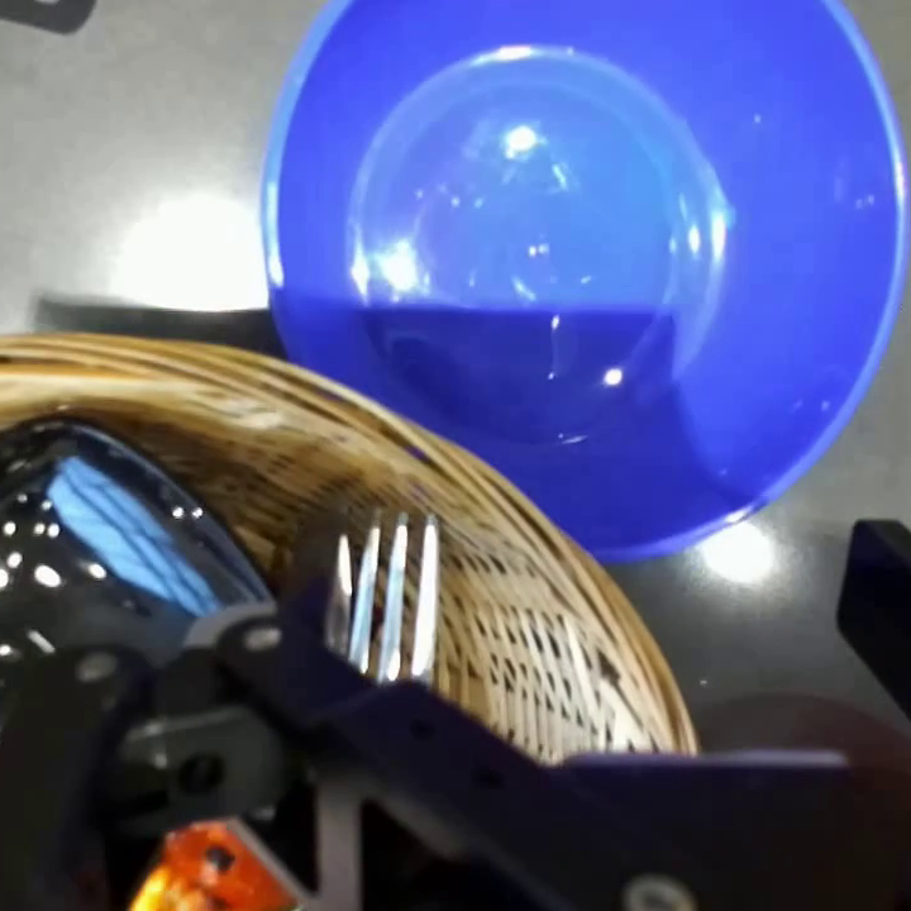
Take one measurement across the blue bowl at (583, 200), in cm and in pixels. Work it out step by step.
True size ≈ 13.9 cm
Edges: (270, 280), (901, 280)
Size in pixels = 901 − 270 = 631 px
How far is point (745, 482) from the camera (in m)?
0.211
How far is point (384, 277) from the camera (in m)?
0.232
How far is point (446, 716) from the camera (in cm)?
9.3
